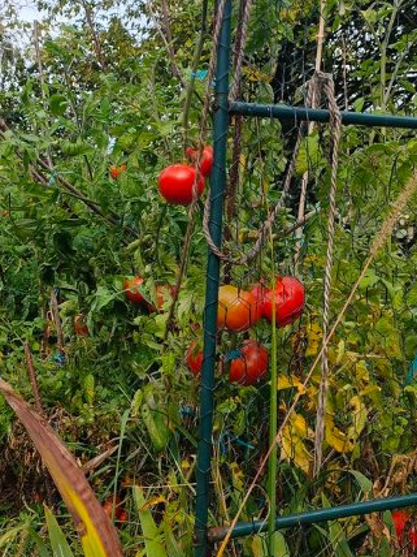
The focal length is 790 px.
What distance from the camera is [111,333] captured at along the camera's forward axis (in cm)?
206

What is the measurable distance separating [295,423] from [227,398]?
0.45 ft

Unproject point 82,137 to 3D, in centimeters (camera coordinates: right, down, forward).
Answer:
(-35, -39, 218)

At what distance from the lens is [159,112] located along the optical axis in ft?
6.75

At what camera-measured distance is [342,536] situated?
4.99 feet

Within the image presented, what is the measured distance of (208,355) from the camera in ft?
4.09

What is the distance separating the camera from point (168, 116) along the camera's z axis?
209 centimetres

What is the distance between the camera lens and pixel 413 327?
1.87 meters

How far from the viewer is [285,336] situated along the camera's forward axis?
5.19 ft

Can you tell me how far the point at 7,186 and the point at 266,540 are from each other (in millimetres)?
1307

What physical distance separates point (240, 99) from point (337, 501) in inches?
34.7

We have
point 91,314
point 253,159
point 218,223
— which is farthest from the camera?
point 91,314

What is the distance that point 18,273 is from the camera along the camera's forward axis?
246cm

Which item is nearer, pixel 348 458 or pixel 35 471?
pixel 348 458

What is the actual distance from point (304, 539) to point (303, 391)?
0.44 meters

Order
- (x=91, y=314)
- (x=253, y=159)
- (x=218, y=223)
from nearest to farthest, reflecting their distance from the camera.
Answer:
(x=218, y=223), (x=253, y=159), (x=91, y=314)

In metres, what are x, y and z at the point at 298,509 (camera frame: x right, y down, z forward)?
(0.17, 0.45, 1.54)

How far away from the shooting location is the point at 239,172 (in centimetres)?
147

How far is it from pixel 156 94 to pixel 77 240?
19.3 inches

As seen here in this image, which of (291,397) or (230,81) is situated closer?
(230,81)

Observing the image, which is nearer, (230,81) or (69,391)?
(230,81)

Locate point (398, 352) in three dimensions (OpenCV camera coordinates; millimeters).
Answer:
(397, 154, 1675)

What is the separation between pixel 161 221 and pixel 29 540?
2.96ft
